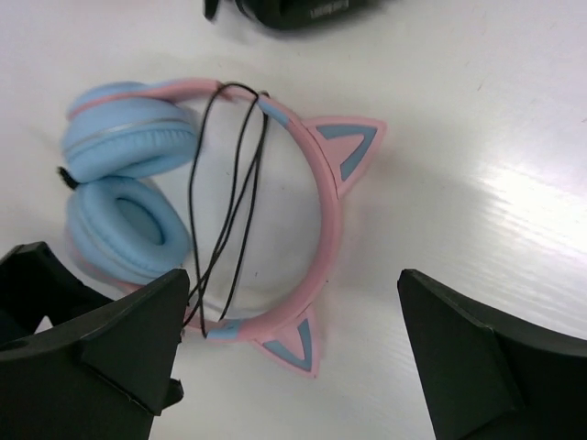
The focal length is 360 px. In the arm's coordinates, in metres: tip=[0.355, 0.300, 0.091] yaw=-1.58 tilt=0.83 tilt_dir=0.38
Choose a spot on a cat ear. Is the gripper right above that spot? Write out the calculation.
Cat ear: at (349, 141)
Going straight down, the gripper lands at: (354, 240)
Offset right in the picture ~ -0.001 m
Offset up in the picture ~ 0.065 m
Picture right, in the arm's axes = (cos(yaw), sin(yaw)) = (cos(-1.58), sin(-1.58)) = (-0.009, -1.000)
Picture up, in the arm's axes = (-sin(yaw), cos(yaw)) = (1.000, -0.009)
Move = offset right * picture right + offset up * picture up = -0.001 * (-0.009, -1.000) + 0.065 * (1.000, -0.009) = (0.065, 0.000) m
New position = tip + move = (0.355, 0.300) + (0.065, 0.000) = (0.420, 0.300) m
Distance to move = sqrt(0.065**2 + 0.000**2) = 0.065 m
Lined up (within 0.02 m)? 0.065 >= 0.02, so no
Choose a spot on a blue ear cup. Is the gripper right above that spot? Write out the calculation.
Blue ear cup: at (125, 229)
Going straight down, the gripper lands at: (354, 240)
Offset right in the picture ~ -0.141 m
Offset up in the picture ~ 0.010 m
Picture right, in the arm's axes = (cos(yaw), sin(yaw)) = (cos(-1.58), sin(-1.58)) = (-0.009, -1.000)
Picture up, in the arm's axes = (-sin(yaw), cos(yaw)) = (1.000, -0.009)
Move = offset right * picture right + offset up * picture up = -0.141 * (-0.009, -1.000) + 0.010 * (1.000, -0.009) = (0.011, 0.141) m
New position = tip + move = (0.355, 0.300) + (0.011, 0.141) = (0.366, 0.441) m
Distance to move = sqrt(0.011**2 + 0.141**2) = 0.141 m
Lined up (within 0.02 m)? 0.141 >= 0.02, so no
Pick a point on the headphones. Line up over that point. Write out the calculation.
Headphones: at (129, 133)
Going straight down, the gripper lands at: (354, 240)
Offset right in the picture ~ -0.126 m
Offset up in the picture ~ 0.071 m
Picture right, in the arm's axes = (cos(yaw), sin(yaw)) = (cos(-1.58), sin(-1.58)) = (-0.009, -1.000)
Picture up, in the arm's axes = (-sin(yaw), cos(yaw)) = (1.000, -0.009)
Move = offset right * picture right + offset up * picture up = -0.126 * (-0.009, -1.000) + 0.071 * (1.000, -0.009) = (0.072, 0.125) m
New position = tip + move = (0.355, 0.300) + (0.072, 0.125) = (0.427, 0.425) m
Distance to move = sqrt(0.072**2 + 0.125**2) = 0.144 m
Lined up before the move (within 0.02 m)? 0.144 >= 0.02, so no
